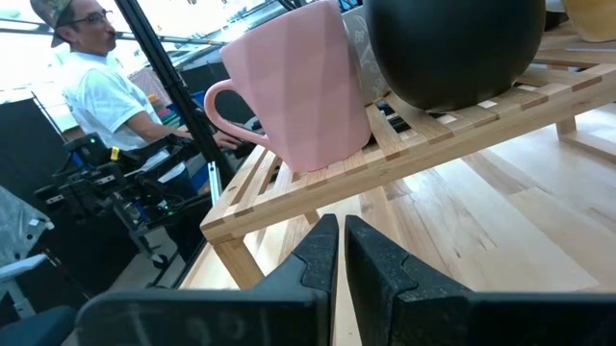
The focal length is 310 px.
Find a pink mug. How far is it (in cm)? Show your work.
Pixel: (290, 66)
Edges: (263, 24), (302, 170)
Apparent size = √((302 − 263)² + (170 − 24)²) = 151 px
Real size ≈ 10.4 cm
Depth = focal length × real size ÷ apparent size = 310 × 10.4 ÷ 151 = 21.4 cm
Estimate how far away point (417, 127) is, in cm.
22.4
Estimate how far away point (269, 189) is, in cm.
23.5
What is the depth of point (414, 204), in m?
0.441
